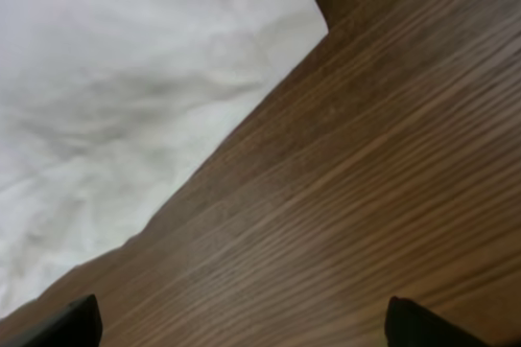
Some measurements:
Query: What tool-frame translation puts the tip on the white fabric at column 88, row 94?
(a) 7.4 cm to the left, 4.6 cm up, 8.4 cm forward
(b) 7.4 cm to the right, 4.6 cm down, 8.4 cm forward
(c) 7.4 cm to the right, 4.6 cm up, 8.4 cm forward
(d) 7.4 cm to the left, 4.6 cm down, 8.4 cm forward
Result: a
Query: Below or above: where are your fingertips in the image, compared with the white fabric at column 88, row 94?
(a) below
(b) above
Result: a
